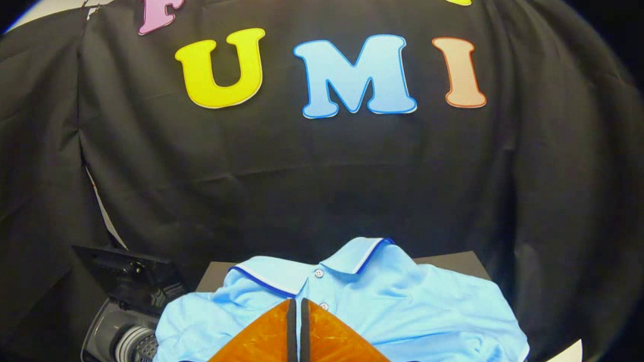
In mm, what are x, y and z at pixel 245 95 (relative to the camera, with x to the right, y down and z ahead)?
(-245, -334, 754)

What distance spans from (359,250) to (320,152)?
598 millimetres

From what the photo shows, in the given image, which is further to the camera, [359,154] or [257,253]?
[257,253]

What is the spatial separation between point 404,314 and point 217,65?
89.8cm

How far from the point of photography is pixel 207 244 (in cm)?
92.7

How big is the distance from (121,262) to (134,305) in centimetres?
19.2

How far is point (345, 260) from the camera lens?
23.9 cm

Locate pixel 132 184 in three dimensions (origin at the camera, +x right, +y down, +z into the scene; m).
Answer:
(-0.729, -0.008, 0.763)

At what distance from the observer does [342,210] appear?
885mm

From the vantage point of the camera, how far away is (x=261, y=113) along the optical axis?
30.54 inches

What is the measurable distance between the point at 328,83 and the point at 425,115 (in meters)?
0.321

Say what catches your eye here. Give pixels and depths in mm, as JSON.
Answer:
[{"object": "dark tabletop", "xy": [457, 259], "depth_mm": 293}]

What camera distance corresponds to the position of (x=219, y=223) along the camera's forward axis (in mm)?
904

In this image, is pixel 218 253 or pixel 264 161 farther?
pixel 218 253

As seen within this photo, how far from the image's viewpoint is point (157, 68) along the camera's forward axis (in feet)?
2.186

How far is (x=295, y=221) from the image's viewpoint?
3.001 ft

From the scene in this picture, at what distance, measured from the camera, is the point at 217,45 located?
26.59 inches

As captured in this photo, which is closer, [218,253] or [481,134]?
[481,134]
